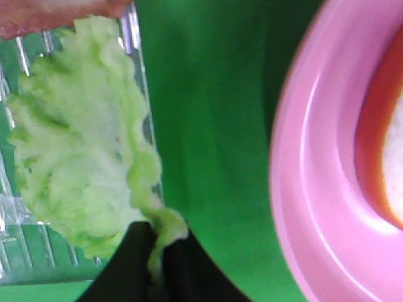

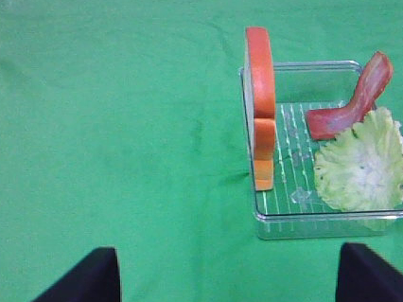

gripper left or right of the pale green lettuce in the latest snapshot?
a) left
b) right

a)

